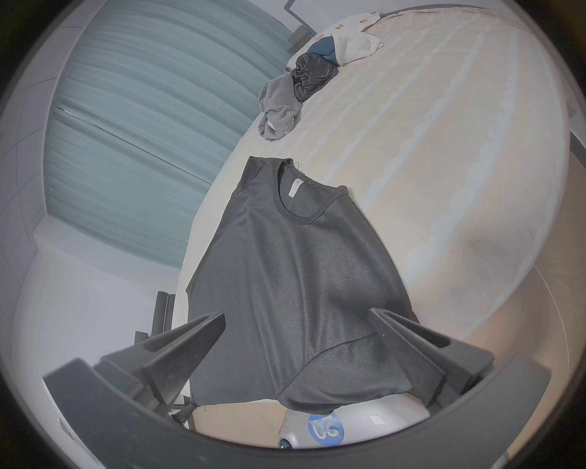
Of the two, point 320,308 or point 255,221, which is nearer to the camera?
point 320,308

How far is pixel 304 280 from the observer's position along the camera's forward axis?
0.571ft

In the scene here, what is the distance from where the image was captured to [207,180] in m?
1.528

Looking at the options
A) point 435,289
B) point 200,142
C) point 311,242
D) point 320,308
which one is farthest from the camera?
point 200,142

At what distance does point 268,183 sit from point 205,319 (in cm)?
29.8

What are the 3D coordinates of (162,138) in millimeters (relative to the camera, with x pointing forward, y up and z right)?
(1086, 912, -1229)

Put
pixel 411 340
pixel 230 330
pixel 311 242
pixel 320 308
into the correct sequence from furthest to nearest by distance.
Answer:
pixel 230 330 → pixel 311 242 → pixel 320 308 → pixel 411 340

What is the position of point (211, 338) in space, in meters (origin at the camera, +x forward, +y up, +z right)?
(0.074, -0.059, -0.046)

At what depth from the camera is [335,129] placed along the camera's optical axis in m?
0.237

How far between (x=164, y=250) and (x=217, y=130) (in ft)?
6.205

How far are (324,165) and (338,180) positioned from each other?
0.048m

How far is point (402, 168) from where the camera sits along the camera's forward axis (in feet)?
0.430

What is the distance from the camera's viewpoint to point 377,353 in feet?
0.301

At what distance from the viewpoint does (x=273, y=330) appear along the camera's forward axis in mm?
179

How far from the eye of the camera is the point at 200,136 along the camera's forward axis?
1211 mm

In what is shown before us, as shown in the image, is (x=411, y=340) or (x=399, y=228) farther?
(x=399, y=228)

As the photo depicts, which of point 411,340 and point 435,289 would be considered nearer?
point 411,340

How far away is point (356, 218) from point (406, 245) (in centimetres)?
5.4

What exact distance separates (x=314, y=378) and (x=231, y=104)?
1.729 meters

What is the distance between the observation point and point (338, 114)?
249mm

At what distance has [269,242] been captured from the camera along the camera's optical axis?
0.819 feet

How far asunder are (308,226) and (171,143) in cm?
174.0

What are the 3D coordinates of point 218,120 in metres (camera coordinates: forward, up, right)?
(1.173, 1.042, -0.678)
